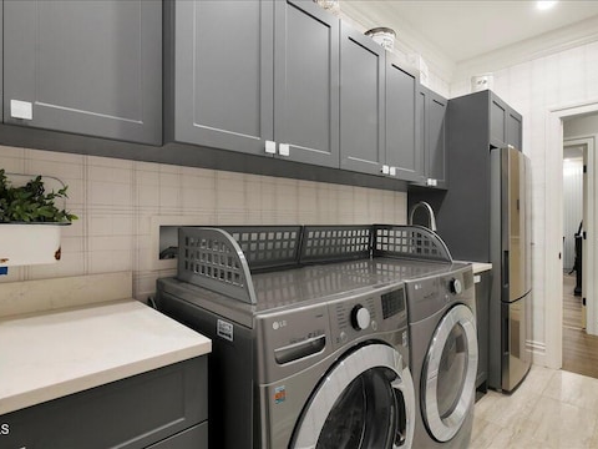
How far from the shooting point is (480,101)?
2.49 metres

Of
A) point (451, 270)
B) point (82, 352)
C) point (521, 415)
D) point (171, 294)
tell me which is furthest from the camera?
point (521, 415)

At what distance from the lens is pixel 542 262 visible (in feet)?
9.82

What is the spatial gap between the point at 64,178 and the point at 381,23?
2444 millimetres

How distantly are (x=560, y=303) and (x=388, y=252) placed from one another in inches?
75.4

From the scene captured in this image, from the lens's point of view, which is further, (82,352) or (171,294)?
(171,294)

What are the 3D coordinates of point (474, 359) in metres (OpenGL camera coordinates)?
(0.89, -0.69, -1.75)

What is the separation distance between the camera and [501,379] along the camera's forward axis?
2476 mm

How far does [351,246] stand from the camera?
214cm

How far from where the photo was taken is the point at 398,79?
2.05 metres

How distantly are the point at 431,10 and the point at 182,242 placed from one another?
2.56 meters

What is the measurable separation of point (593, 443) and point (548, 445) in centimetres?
27

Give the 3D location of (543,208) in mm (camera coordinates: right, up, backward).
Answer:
(2133, 135, -2984)

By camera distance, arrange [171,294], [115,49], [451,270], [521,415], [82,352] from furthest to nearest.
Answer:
[521,415]
[451,270]
[171,294]
[115,49]
[82,352]

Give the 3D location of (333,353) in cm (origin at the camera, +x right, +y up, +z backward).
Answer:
(10, -38, -101)

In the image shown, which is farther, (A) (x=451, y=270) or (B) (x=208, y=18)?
(A) (x=451, y=270)

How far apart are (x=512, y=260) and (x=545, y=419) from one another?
102cm

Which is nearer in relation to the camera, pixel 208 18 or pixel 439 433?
pixel 208 18

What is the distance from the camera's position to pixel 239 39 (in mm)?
1255

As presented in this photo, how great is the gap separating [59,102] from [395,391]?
1.40m

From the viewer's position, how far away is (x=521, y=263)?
2598mm

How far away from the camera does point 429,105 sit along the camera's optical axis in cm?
243

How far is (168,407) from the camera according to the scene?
0.84 metres
